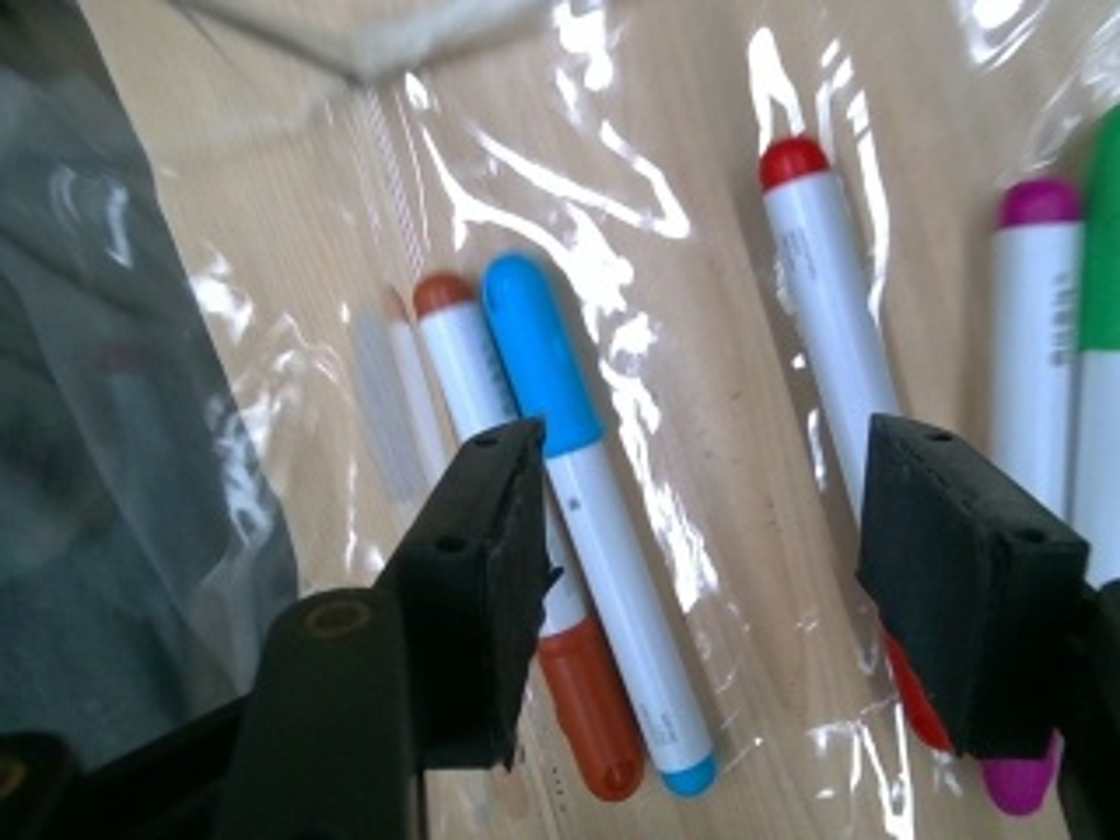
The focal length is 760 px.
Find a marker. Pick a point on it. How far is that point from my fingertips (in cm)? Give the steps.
Where the fingertips would meet: at (703, 464), depth ≈ 11.2 cm
Marker: at (523, 313), depth ≈ 17.1 cm
Ahead = object depth - fingertip depth = 17.1 - 11.2 = 5.9 cm
Right of the fingertips ≈ -3.6 cm
Down from the fingertips ≈ -3.0 cm
Straight-line distance = √(ahead² + right² + down²) = √(5.9² + (-3.6)² + (-3.0)²) = 7.5 cm
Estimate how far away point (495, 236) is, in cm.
18.4
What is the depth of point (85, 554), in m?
0.218
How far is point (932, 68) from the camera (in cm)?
16.0
